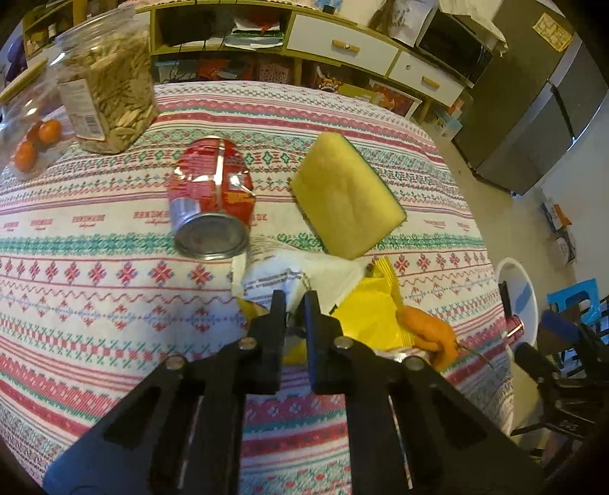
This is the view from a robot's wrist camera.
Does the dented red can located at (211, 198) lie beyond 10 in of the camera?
No

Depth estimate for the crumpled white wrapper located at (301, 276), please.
About 5.1 in

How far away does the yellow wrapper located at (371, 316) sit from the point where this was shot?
About 5.8 in

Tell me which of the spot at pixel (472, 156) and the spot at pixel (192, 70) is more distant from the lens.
The spot at pixel (472, 156)

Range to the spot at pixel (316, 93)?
About 12.1 in

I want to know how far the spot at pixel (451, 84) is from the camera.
About 31.7 in

